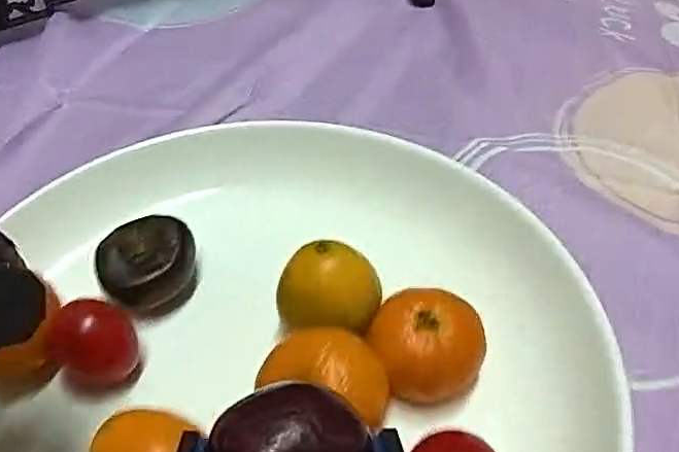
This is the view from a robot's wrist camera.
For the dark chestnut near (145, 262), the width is 3.9 cm.
